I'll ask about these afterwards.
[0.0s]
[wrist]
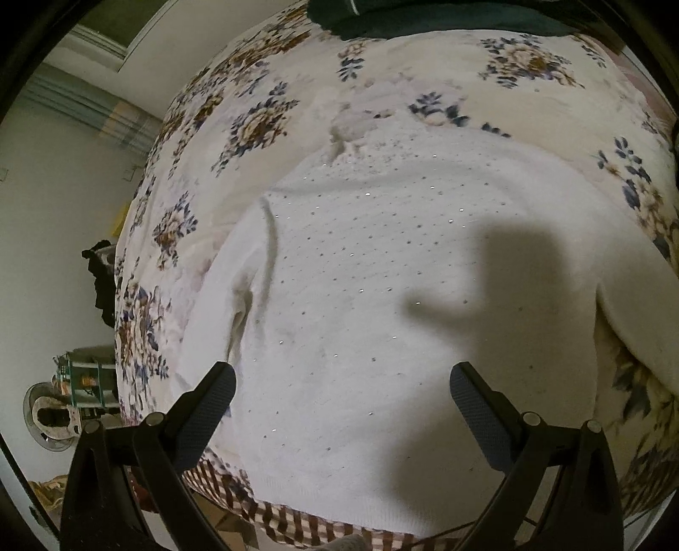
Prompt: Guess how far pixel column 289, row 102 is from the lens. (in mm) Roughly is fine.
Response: roughly 394 mm

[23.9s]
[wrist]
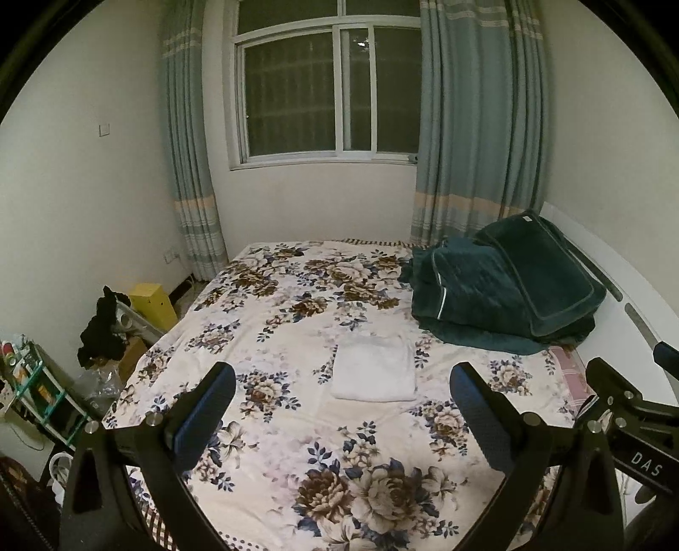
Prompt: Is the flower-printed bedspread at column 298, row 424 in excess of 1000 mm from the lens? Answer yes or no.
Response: no

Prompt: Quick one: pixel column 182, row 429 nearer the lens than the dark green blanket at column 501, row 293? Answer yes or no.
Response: yes

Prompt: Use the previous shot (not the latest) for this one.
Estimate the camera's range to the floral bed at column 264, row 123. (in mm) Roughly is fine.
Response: roughly 415 mm

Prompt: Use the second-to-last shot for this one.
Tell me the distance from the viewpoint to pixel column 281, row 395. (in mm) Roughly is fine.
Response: roughly 291 mm

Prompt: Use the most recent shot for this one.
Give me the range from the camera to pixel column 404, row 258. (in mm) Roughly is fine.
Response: roughly 1306 mm

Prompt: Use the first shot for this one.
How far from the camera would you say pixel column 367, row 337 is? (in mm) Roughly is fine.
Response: roughly 263 mm

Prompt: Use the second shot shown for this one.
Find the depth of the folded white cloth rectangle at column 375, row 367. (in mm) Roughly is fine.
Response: roughly 782 mm

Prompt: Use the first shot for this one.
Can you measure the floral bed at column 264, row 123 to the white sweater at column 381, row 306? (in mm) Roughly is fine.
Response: roughly 417 mm

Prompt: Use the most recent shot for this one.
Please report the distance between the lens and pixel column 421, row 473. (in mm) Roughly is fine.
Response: roughly 498 mm

